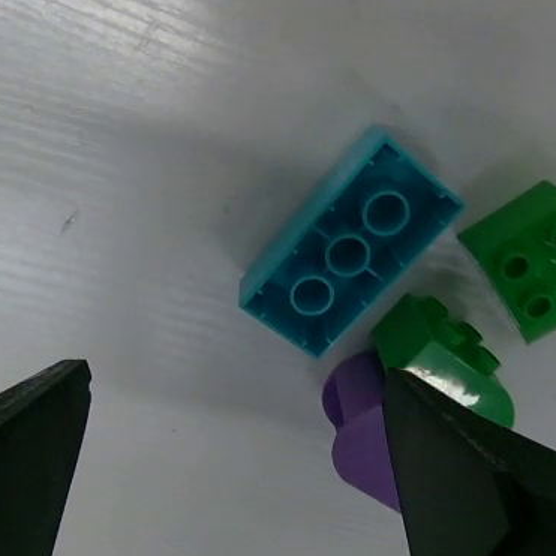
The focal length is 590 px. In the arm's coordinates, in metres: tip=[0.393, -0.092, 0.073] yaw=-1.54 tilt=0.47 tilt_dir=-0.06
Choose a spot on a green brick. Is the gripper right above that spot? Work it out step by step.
Green brick: pixel (541, 260)
Where the gripper would land: (231, 296)
Gap right in the picture ≈ 0.093 m
Gap up in the picture ≈ 0.020 m
Picture right, in the arm's axes = (cos(yaw), sin(yaw)) = (cos(-1.54), sin(-1.54)) = (0.031, -1.000)
Picture up, in the arm's axes = (-sin(yaw), cos(yaw)) = (1.000, 0.031)
Move = gap right · picture right + gap up · picture up = 0.093 · (0.031, -1.000) + 0.020 · (1.000, 0.031) = (0.023, -0.092) m
Target = tip + move = (0.393, -0.092) + (0.023, -0.092) = (0.416, -0.184) m
Distance to move = √(0.023² + (-0.092)²) = 0.095 m
Lined up (within 0.02 m)? 0.095 ≥ 0.02, so no
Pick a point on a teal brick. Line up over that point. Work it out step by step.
Teal brick: pixel (351, 243)
Where the gripper would land: (231, 296)
Gap right in the picture ≈ 0.036 m
Gap up in the picture ≈ 0.024 m
Picture right, in the arm's axes = (cos(yaw), sin(yaw)) = (cos(-1.54), sin(-1.54)) = (0.031, -1.000)
Picture up, in the arm's axes = (-sin(yaw), cos(yaw)) = (1.000, 0.031)
Move = gap right · picture right + gap up · picture up = 0.036 · (0.031, -1.000) + 0.024 · (1.000, 0.031) = (0.025, -0.035) m
Target = tip + move = (0.393, -0.092) + (0.025, -0.035) = (0.418, -0.127) m
Distance to move = √(0.025² + (-0.035)²) = 0.043 m
Lined up before the move (within 0.02 m)? 0.043 ≥ 0.02, so no
